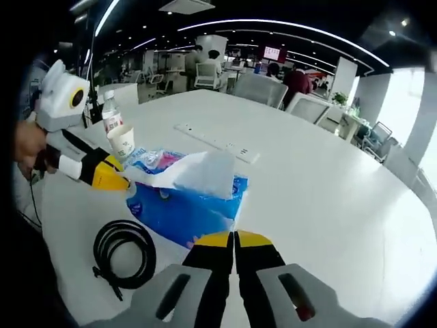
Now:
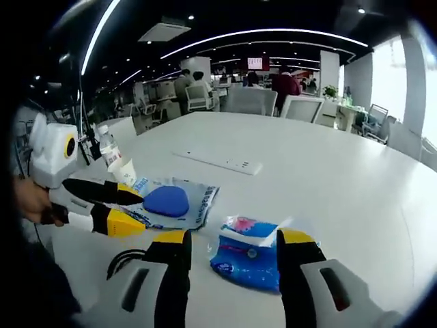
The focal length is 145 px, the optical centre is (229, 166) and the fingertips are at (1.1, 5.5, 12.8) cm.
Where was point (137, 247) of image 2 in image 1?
[127, 218]
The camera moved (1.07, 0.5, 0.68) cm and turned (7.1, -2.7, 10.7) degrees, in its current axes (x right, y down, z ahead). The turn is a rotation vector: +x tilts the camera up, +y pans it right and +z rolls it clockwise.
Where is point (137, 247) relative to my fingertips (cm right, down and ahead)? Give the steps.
Same point in image 1: (127, 218)
Lens distortion: too large to triangulate
Estimated depth: about 18.8 cm
Right of the camera: about -16.2 cm
Down from the camera: about 14.2 cm
From the fingertips = (right, down, depth) - fingertips = (-16.2, 14.2, 18.8) - (1.1, 5.5, 12.8) = (-17.3, 8.7, 6.0) cm
Between the fingers? no
